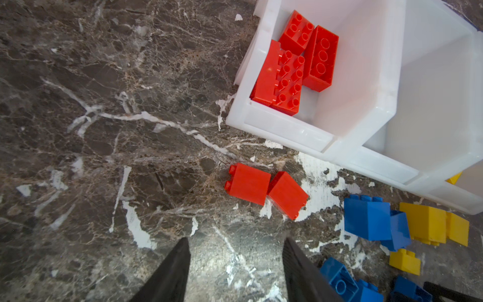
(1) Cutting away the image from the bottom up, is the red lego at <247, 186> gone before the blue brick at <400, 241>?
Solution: no
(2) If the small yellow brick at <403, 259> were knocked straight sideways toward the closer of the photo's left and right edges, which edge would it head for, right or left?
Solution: right
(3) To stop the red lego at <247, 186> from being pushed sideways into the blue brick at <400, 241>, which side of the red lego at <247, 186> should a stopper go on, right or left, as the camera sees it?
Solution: right
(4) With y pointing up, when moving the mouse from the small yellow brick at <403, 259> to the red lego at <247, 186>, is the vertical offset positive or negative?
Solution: positive
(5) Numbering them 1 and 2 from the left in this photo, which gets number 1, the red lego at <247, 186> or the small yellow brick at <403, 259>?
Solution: the red lego
